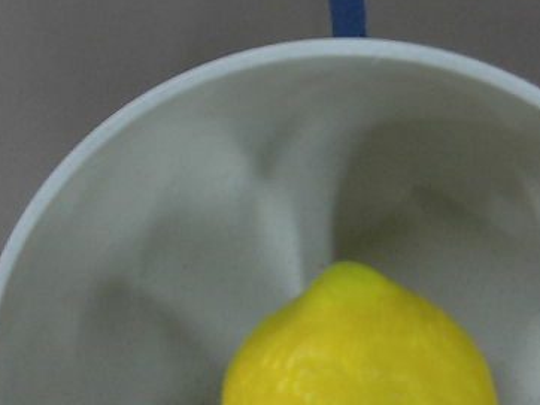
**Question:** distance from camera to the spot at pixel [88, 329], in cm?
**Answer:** 17.6

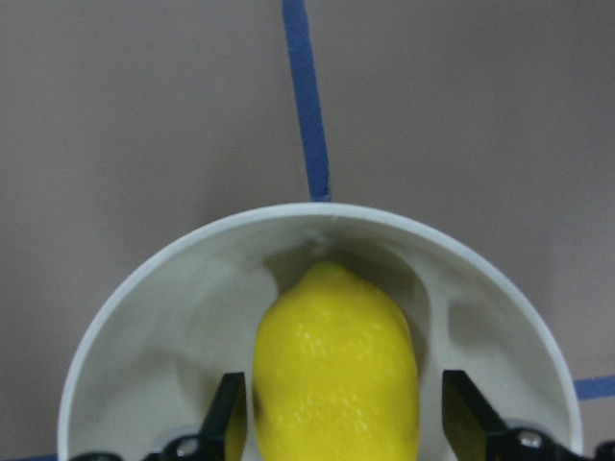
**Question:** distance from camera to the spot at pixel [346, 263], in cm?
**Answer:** 18.7

